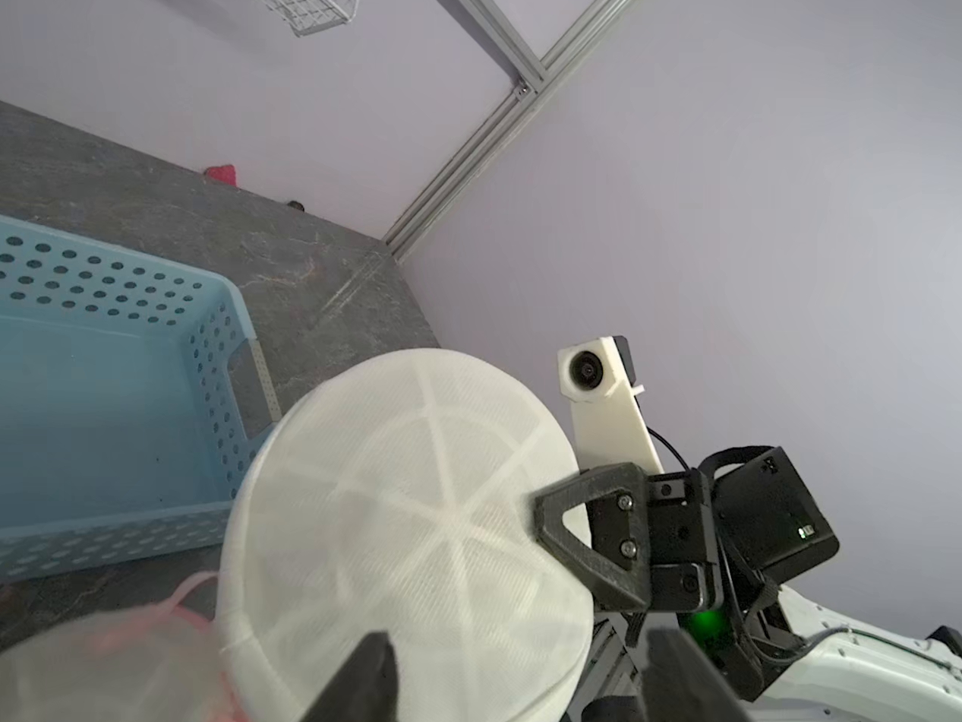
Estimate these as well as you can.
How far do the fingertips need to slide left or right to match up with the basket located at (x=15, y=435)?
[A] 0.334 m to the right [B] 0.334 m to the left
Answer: B
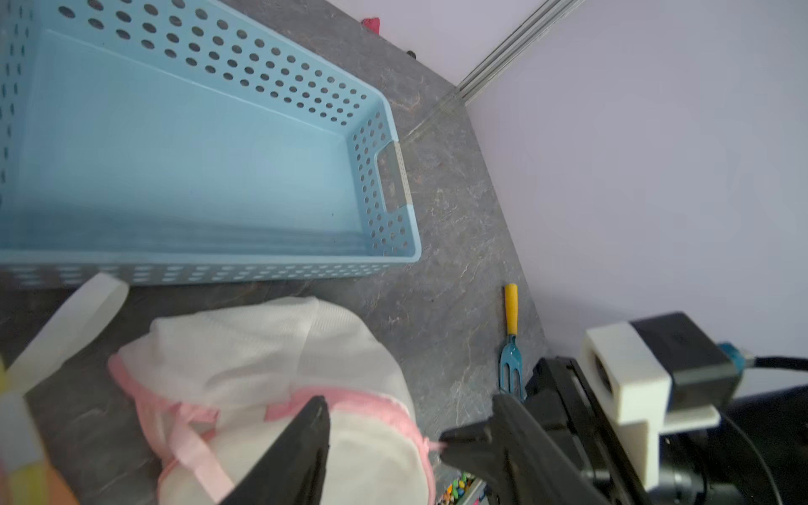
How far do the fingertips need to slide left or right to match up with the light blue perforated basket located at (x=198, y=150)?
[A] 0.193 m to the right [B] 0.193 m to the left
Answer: B
